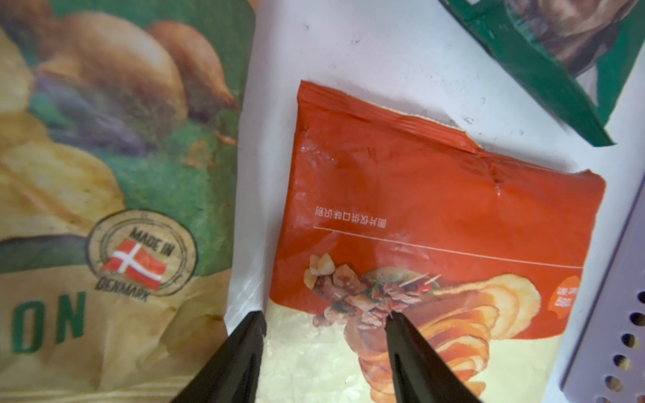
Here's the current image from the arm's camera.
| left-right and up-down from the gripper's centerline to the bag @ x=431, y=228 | Right: 5.0 centimeters; up: 2.9 centimeters |
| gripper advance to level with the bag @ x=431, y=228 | 2.5 centimeters |
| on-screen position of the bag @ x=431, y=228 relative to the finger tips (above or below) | Above |
